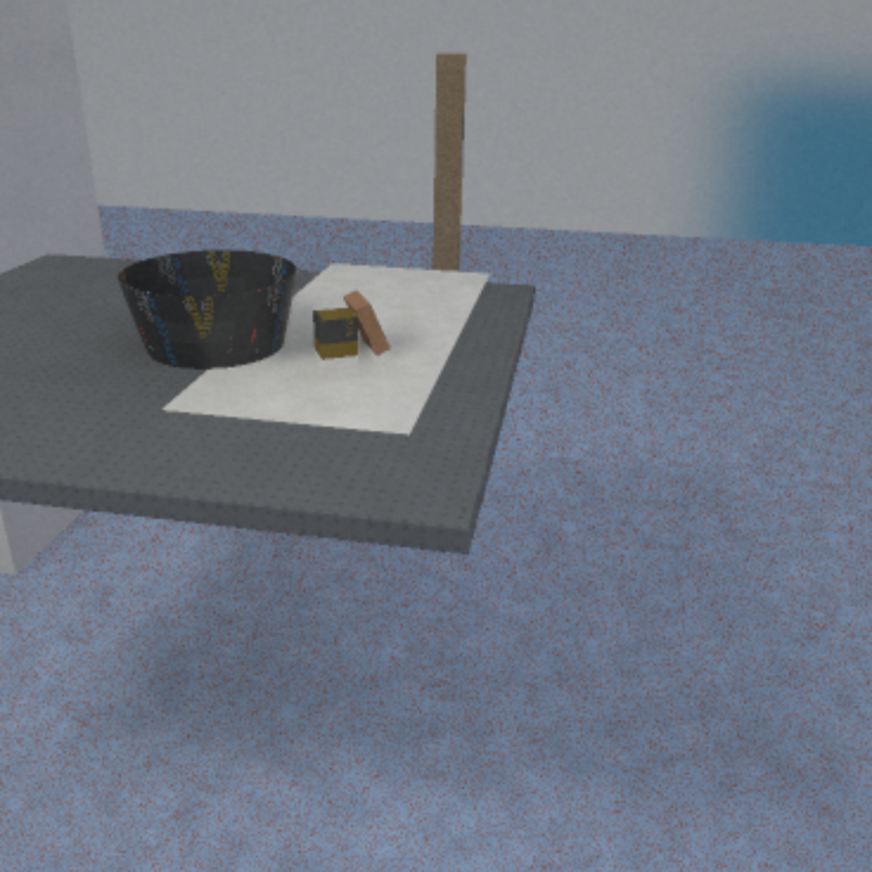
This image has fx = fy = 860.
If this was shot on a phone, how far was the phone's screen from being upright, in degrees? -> 26
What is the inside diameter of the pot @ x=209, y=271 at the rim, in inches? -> 9
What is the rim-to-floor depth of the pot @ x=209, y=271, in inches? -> 4
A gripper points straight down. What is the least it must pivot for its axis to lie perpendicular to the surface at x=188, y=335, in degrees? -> 76
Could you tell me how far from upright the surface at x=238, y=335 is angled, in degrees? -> 14
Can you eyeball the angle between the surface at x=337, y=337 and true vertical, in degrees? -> 0
